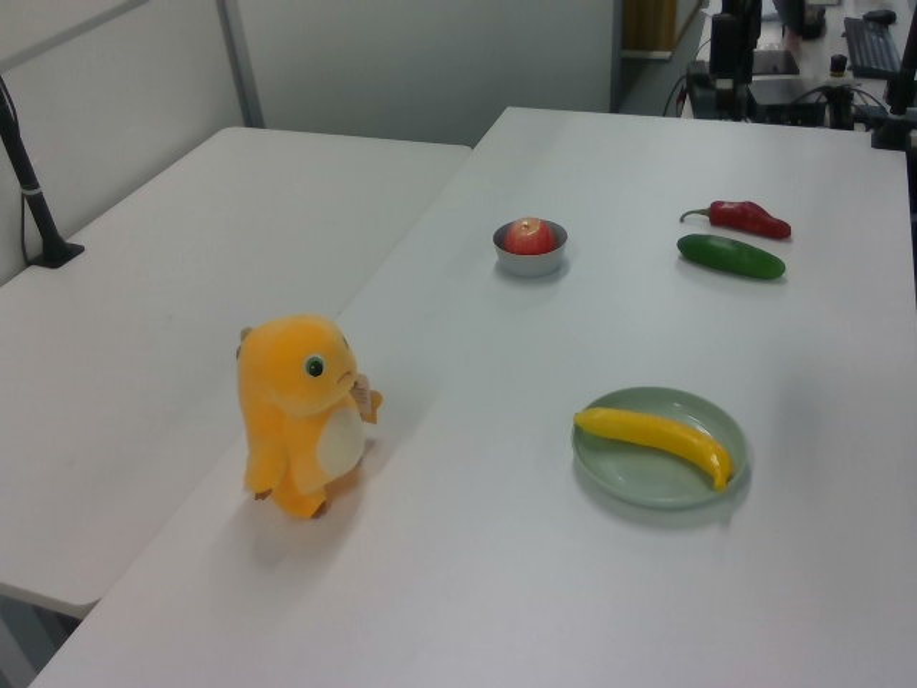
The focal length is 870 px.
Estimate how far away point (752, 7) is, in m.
0.938
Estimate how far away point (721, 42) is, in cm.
89.2
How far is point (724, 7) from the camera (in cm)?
90.5
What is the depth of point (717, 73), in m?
0.909
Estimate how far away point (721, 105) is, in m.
0.942
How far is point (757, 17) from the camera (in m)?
0.939
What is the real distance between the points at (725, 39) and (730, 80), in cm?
4.5
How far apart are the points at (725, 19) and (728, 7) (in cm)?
2.9
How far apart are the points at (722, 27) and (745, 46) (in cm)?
4.5
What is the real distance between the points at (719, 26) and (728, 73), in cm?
4.8
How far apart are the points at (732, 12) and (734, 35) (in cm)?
3.7
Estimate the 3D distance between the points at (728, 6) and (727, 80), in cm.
7.4
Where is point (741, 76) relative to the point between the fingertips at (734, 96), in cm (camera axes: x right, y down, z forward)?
1.7, -3.1, 2.7
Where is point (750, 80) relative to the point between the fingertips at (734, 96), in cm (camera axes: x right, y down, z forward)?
2.6, -2.5, 2.5
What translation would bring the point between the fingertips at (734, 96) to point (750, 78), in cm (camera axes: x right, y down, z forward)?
2.6, -2.8, 2.3
